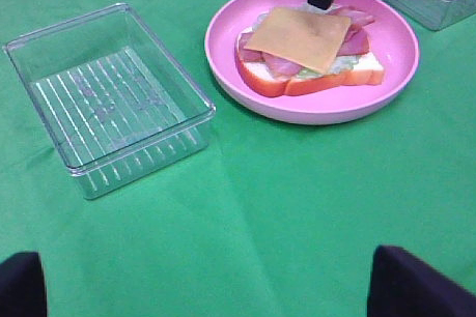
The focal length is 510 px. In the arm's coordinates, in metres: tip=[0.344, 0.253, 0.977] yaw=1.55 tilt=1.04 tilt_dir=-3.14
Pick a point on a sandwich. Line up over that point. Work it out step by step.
Sandwich: pixel (301, 51)
Where the gripper would land: below the image
Offset right in the image ≈ 0.091 m
Offset up in the image ≈ 0.341 m
Image right, in the arm's axes = (cos(yaw), sin(yaw)) = (cos(1.55), sin(1.55)) = (0.021, 1.000)
Image up, in the arm's axes = (-sin(yaw), cos(yaw)) = (-1.000, 0.021)
Move = offset right * image right + offset up * image up = 0.091 * (0.021, 1.000) + 0.341 * (-1.000, 0.021) = (-0.339, 0.098) m
Target = tip + move = (0.344, 0.253) + (-0.339, 0.098) = (0.005, 0.351) m
Length of the move = sqrt((-0.339)^2 + 0.098^2) = 0.353 m
Already lined up (within 0.02 m)? 0.353 >= 0.02, so no
